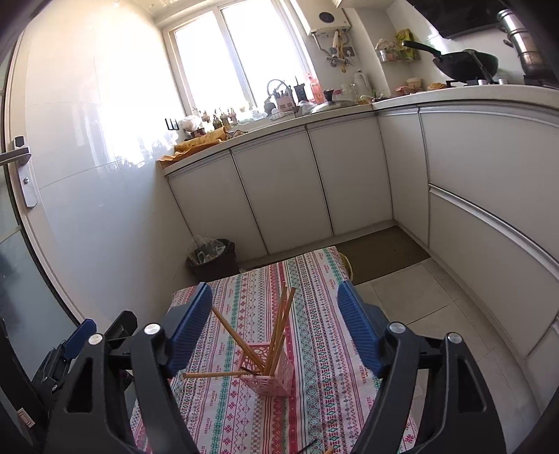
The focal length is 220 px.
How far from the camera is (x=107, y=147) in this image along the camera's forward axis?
0.619m

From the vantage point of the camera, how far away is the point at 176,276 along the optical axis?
938 millimetres

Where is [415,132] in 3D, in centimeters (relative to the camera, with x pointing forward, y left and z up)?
(66.5, -56.2, 39.5)

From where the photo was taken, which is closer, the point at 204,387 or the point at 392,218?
the point at 204,387

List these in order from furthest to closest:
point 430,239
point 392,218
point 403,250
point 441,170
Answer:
point 392,218, point 403,250, point 430,239, point 441,170

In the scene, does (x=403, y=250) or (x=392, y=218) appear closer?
(x=403, y=250)

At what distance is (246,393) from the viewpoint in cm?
34.0

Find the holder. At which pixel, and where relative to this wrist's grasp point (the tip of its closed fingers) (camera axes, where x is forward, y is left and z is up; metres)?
(276, 378), offset (0.152, -0.001, -0.194)

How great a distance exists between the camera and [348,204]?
114.3 centimetres

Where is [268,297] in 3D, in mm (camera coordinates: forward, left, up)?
(596, 22, -189)

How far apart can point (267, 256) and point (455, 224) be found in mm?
998

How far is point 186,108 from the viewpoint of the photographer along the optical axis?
1.454m

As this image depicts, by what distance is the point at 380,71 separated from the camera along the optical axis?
0.997 metres

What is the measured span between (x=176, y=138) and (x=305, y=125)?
2.899 feet

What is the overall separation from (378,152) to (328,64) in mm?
864

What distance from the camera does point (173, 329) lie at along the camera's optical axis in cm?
7.2

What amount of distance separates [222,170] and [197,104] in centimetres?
90.9

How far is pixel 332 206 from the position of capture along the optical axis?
45.10 inches
